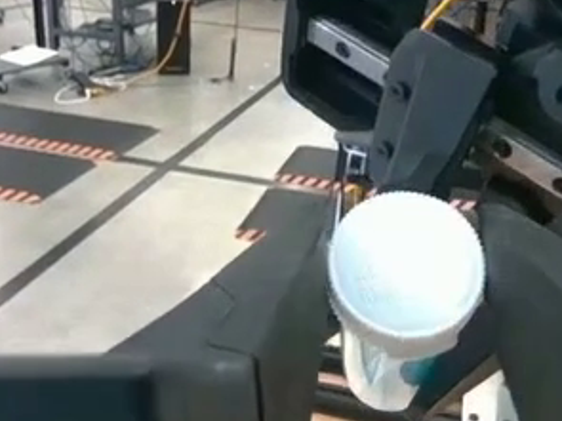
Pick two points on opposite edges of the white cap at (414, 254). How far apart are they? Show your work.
True size ≈ 2.7 cm
Endpoints: (363, 340), (445, 203)
Size in pixels = √((445 - 363)² + (340 - 203)²) = 160 px
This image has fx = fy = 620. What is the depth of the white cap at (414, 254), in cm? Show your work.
Depth = focal length · true size / size in pixels = 620 · 2.7 / 160 = 10.5 cm
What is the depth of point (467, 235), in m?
0.10
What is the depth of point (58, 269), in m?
2.15
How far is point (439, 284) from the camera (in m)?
0.10
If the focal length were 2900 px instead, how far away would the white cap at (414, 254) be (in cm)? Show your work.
Depth = focal length · true size / size in pixels = 2900 · 2.7 / 160 = 48.9 cm
